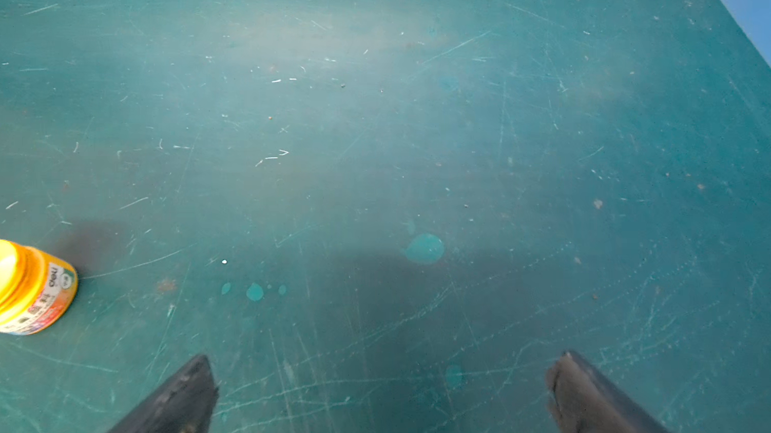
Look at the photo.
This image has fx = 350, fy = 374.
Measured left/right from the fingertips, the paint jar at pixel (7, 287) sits 156mm left.
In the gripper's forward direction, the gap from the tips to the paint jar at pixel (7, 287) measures 47mm.
